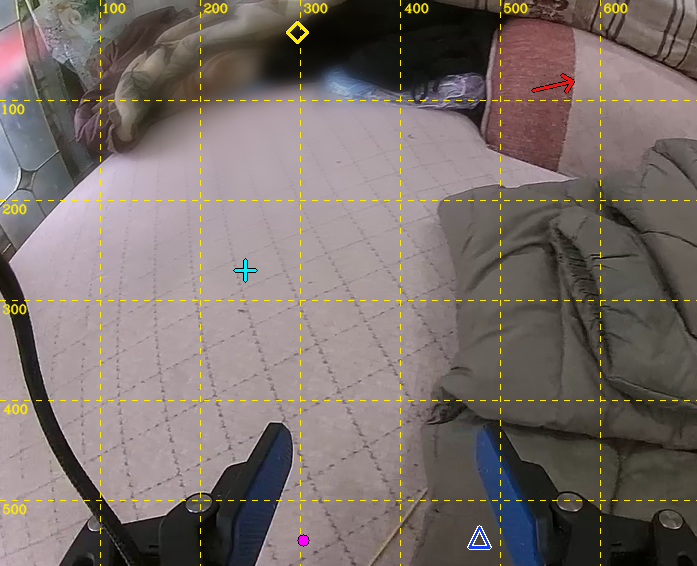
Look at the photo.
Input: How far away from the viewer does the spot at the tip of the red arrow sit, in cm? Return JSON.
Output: {"value_cm": 34.6}
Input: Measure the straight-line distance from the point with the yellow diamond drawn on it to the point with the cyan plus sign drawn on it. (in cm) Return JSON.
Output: {"value_cm": 47.7}
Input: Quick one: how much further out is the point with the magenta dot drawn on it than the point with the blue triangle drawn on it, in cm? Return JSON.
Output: {"value_cm": 3.4}
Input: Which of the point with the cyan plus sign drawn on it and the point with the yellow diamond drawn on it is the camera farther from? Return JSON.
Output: {"value": "point with the yellow diamond drawn on it"}
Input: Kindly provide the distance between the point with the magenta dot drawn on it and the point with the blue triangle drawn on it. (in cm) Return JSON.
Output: {"value_cm": 8.3}
